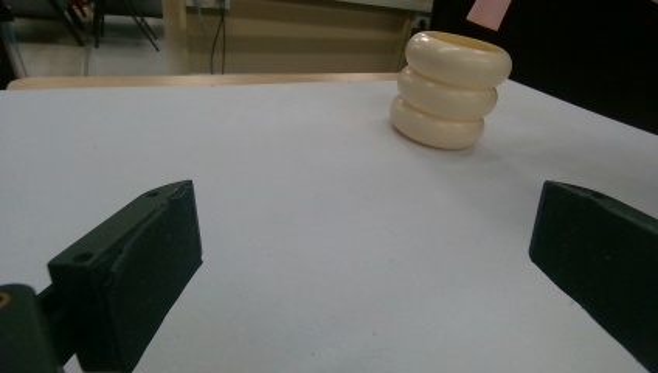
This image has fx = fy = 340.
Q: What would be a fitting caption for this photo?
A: Open gripper facing a cream ringed object
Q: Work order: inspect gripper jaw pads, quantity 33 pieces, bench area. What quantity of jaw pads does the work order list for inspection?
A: 33 pieces
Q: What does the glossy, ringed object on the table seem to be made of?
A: It seems to be made of smooth, shiny plastic or glazed ceramic.
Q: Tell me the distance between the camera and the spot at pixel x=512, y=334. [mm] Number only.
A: 175
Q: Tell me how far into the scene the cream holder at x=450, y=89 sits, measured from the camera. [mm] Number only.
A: 317
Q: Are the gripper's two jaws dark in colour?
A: Yes, they are dark.
